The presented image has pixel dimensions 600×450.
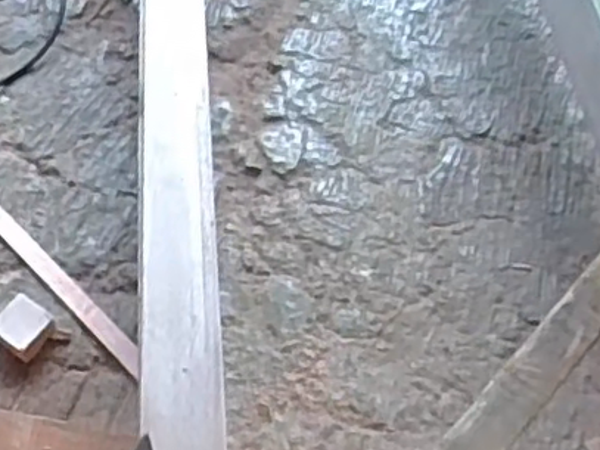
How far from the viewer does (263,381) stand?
74.9cm

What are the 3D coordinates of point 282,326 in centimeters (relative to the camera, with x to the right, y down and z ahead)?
(-1.8, 8.9, 77.6)

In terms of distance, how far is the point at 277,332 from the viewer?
0.774 meters

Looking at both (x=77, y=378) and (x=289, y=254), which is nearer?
(x=77, y=378)

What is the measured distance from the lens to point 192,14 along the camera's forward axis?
75.2 centimetres

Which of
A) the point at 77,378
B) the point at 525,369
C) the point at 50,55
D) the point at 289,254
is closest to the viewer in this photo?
the point at 525,369

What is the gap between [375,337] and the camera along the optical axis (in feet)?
2.541

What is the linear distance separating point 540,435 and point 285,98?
416 mm

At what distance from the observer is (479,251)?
0.829 m

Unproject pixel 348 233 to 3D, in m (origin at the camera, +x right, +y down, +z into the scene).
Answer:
(0.043, 0.008, 0.835)

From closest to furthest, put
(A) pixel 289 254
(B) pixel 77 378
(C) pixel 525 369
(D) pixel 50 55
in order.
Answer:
(C) pixel 525 369 → (B) pixel 77 378 → (A) pixel 289 254 → (D) pixel 50 55

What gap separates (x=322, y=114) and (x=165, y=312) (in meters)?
0.394

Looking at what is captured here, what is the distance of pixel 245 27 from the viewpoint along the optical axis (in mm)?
999

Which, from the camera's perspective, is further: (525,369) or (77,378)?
(77,378)

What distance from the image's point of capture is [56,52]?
954 mm

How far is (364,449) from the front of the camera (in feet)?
2.375

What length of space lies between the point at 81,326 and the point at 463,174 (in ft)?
1.291

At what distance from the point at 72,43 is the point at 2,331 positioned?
38.0cm

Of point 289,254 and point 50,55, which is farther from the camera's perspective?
point 50,55

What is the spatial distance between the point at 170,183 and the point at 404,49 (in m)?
0.420

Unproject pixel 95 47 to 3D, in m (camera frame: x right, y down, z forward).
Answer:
(-0.233, -0.201, 0.970)

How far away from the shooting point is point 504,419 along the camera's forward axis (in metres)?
0.597

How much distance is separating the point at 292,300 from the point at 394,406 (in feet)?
0.418
